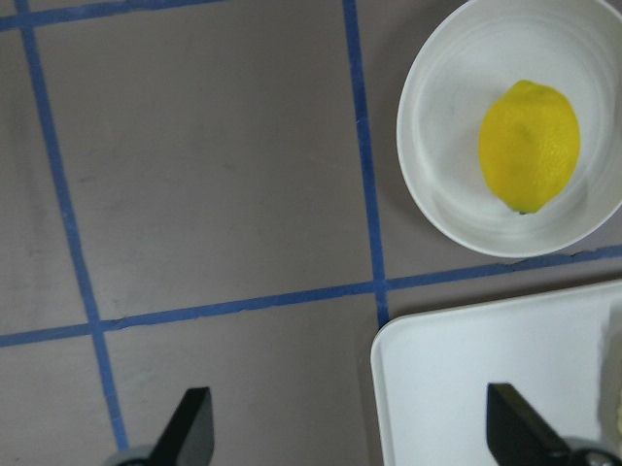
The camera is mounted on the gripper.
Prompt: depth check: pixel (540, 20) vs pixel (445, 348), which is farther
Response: It would be pixel (445, 348).

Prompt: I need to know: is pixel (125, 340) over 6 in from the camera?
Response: Yes.

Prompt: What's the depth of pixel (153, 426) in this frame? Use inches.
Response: Pixel (153, 426) sits about 15.4 in away.

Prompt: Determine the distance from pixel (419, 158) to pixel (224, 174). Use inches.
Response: That's roughly 5.9 in.

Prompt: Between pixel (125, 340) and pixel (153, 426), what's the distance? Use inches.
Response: ~3.2 in

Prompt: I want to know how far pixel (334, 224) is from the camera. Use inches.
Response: Maybe 14.3 in.

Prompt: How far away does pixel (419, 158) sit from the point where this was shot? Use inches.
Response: The camera is 13.7 in from pixel (419, 158).

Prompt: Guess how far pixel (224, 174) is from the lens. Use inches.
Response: I'd estimate 13.8 in.

